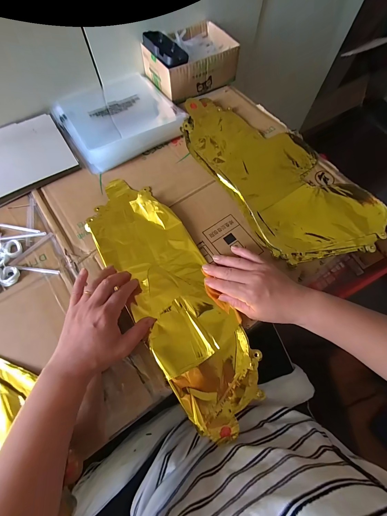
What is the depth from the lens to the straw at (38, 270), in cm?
36.2
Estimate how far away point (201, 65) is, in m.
0.49
